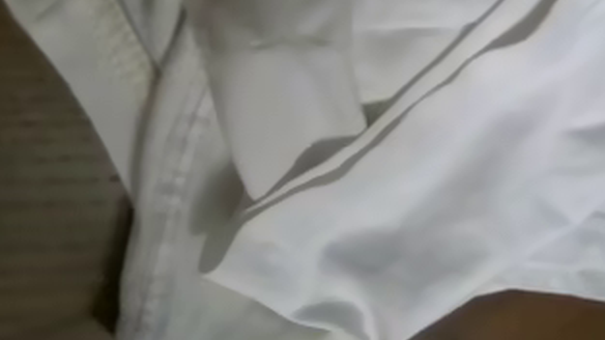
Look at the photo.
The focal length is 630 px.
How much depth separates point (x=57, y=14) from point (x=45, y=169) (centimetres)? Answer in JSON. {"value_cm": 2.7}
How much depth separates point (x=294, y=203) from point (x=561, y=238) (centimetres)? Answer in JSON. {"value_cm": 4.4}
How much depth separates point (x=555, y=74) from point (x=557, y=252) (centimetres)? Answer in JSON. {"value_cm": 4.5}
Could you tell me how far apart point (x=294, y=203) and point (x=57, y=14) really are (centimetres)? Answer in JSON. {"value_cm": 7.3}
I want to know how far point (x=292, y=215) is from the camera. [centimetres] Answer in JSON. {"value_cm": 16.8}
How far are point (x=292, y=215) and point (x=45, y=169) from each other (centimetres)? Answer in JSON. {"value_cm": 7.1}
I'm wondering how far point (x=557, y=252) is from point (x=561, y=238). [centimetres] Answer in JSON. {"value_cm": 0.5}
